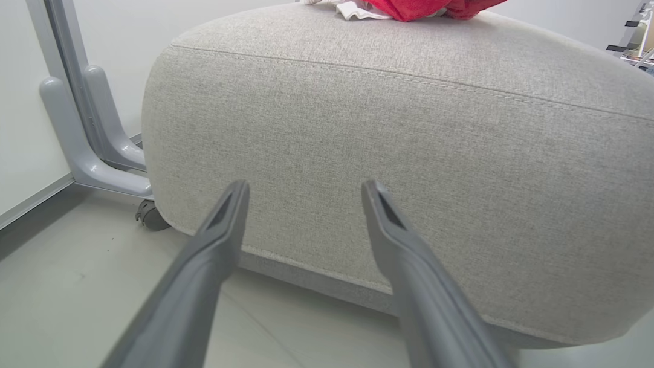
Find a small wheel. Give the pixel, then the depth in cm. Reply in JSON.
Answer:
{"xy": [148, 216], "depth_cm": 48.9}

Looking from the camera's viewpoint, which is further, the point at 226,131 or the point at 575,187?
the point at 226,131

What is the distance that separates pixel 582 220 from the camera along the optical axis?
0.740 feet

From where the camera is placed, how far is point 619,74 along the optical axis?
9.37 inches

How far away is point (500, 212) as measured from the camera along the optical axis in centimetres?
23.9

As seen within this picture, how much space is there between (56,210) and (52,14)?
33.6 centimetres

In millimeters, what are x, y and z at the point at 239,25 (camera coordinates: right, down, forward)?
(-88, -162, 286)

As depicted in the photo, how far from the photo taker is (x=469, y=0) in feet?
1.01

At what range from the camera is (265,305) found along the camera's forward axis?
16.59 inches

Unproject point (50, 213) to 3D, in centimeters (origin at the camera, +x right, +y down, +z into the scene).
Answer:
(-50.2, 5.5, 50.1)

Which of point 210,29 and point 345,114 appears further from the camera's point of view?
point 210,29

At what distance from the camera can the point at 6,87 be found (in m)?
0.35

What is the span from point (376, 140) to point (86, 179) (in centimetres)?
52.3

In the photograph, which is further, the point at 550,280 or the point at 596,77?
the point at 550,280

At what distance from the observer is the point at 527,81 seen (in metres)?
0.22

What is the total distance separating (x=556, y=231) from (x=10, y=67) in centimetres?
65.1

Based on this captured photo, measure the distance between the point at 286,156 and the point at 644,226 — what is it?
0.922ft

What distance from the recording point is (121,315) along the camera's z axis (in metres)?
0.38
